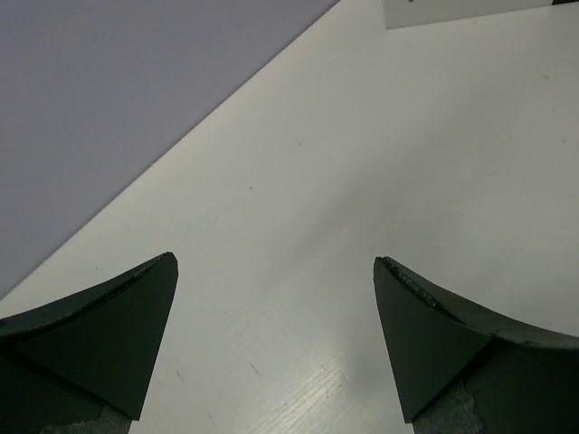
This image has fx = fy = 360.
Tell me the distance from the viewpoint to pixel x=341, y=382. approximately 32.8 cm
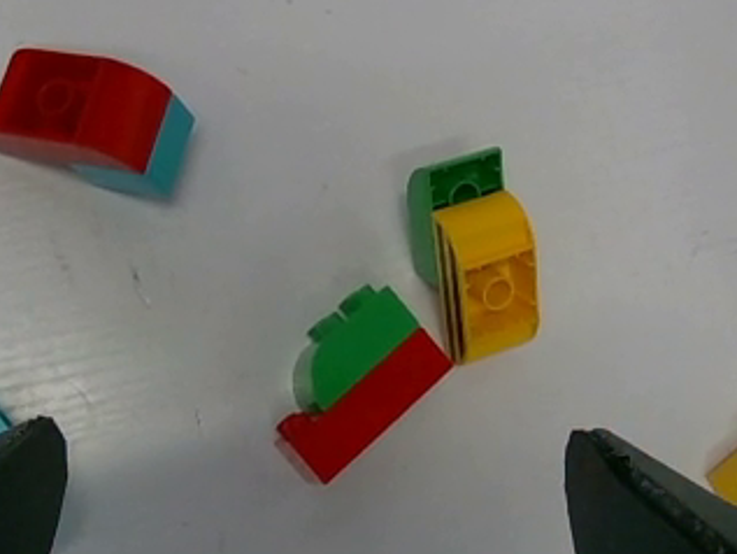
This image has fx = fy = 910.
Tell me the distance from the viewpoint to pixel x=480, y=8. approximately 39.2 cm
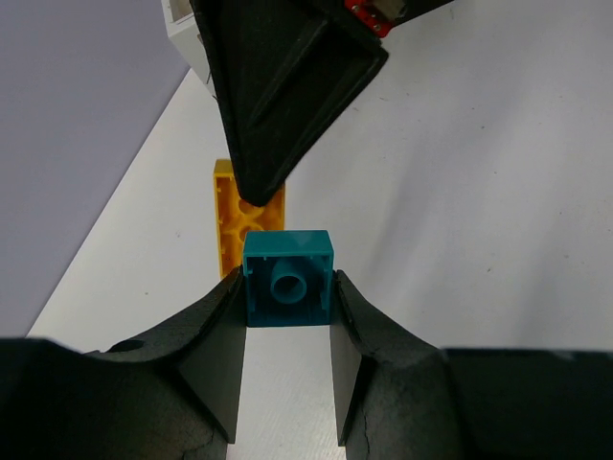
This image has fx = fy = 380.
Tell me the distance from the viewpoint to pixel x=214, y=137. approximately 52.8 cm
